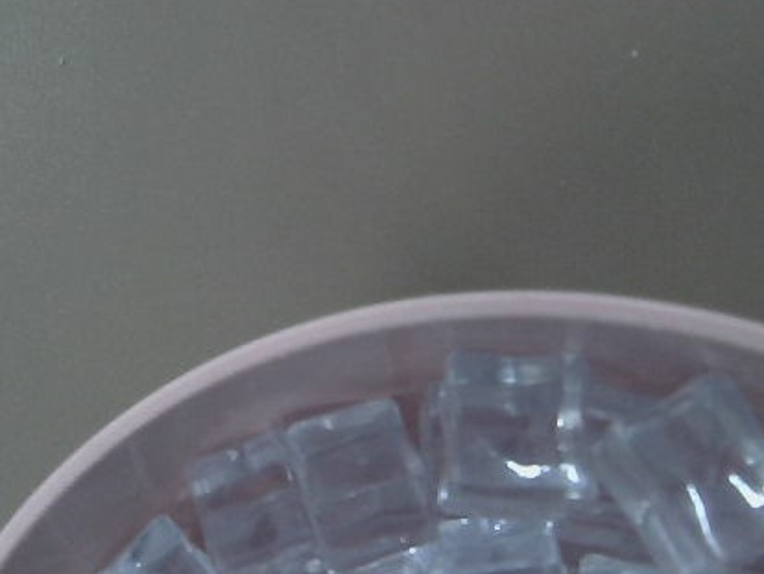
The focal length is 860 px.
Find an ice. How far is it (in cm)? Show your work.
Location: (711, 493)
Edges: (654, 407), (758, 557)
Size in the image = √((758 - 654)² + (557 - 407)²) = 183 px
True size ≈ 2.5 cm
Distance = focal length · true size / size in the image = 860 · 2.5 / 183 = 11.7 cm
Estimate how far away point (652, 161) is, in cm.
20.3
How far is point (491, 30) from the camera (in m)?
0.216
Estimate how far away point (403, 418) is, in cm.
16.1
